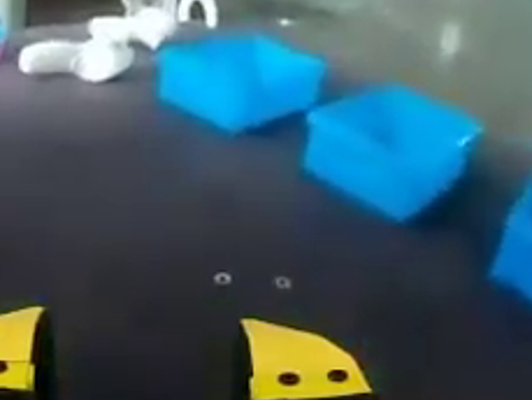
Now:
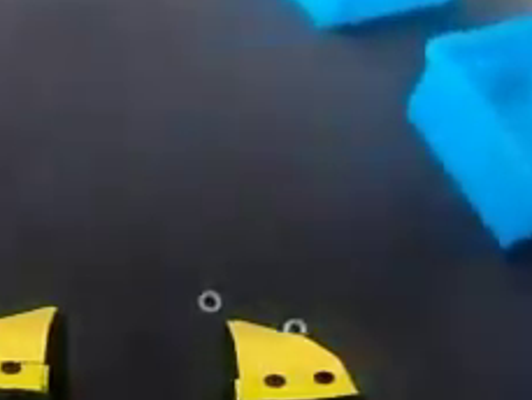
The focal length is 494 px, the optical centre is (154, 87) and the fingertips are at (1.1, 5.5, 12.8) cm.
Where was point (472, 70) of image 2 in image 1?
[345, 121]
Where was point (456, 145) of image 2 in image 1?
[346, 168]
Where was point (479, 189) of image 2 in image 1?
[371, 189]
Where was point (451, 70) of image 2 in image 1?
[329, 123]
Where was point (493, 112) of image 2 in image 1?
[368, 142]
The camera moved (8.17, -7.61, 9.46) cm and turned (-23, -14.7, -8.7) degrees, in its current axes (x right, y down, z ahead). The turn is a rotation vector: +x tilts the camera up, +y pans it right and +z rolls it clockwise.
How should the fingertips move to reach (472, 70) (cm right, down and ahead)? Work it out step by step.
In image 1: (345, 121)
Lens distortion: too large to triangulate
Depth by eye: about 26.7 cm
Right of the camera: about 20.2 cm
Down from the camera: about -1.1 cm
From the fingertips = (right, down, depth) - fingertips = (20.2, -1.1, 26.7) - (1.1, 5.5, 12.8) = (19.1, -6.6, 13.9) cm
Between the fingers? no
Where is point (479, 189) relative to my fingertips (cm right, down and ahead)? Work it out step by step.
In image 1: (371, 189)
Lens distortion: large, but it mostly cancels out here
Without the rotation = (371, 189) rotated by (23, 14.7, 8.7) degrees = (535, 35)
Shift in y = 35 - 189 = -154 px
Pixels from centre = 35 - 87 = -52 px
Depth = (focal length * move down - pixels from centre * move ahead) / shift = (494 * (-7.61) - (-52) * 9.46) / (-154) = (-3759.34 - (-491.92)) / (-154) = -3267.42 / (-154) = 21.2 cm
Right of the camera: about 16.9 cm
Down from the camera: about 5.3 cm
From the fingertips = (right, down, depth) - fingertips = (16.9, 5.3, 21.2) - (1.1, 5.5, 12.8) = (15.8, -0.2, 8.4) cm
Between the fingers? no
